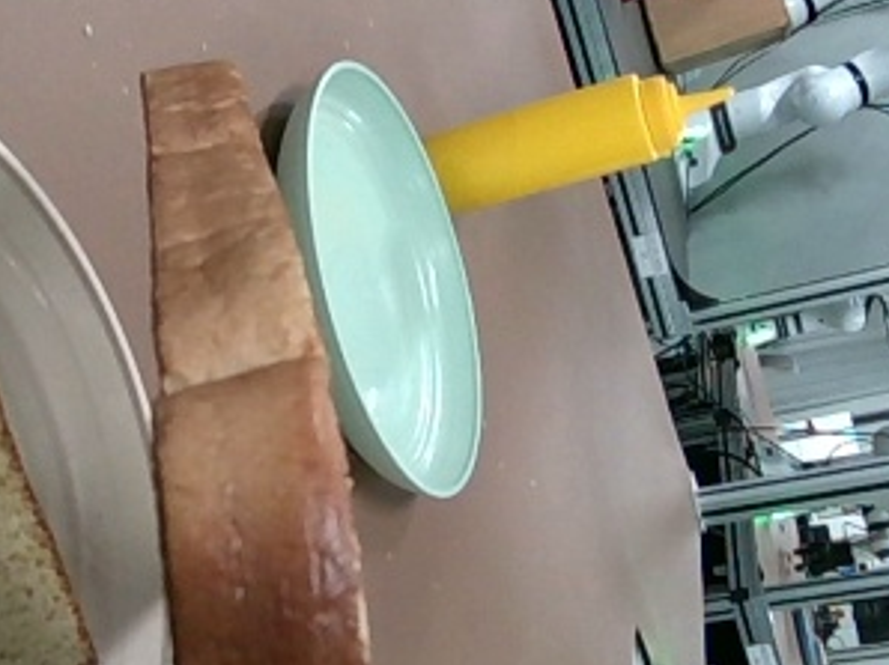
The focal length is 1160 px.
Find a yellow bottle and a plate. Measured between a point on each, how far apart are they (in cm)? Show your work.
Yellow bottle: at (616, 123), depth: about 60.7 cm
Plate: at (359, 177), depth: about 55.9 cm
Gap across the image: about 13.8 cm
Depth gap = 60.7 - 55.9 = 4.8 cm
Distance = sqrt(gap across the image^2 + depth gap^2) = sqrt(13.8^2 + 4.8^2) = 14.6 cm
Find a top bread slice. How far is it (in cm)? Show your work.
Location: (252, 460)
Edges: (157, 462), (341, 444)
Apparent span = sqrt((341 - 157)^2 + (462 - 444)^2) = 185 px
Real span: about 1.8 cm
Depth = focal length * real span / apparent span = 1160 * 1.8 / 185 = 11.3 cm
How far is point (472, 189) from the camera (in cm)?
65.2
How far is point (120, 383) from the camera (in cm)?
29.6
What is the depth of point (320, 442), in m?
0.115
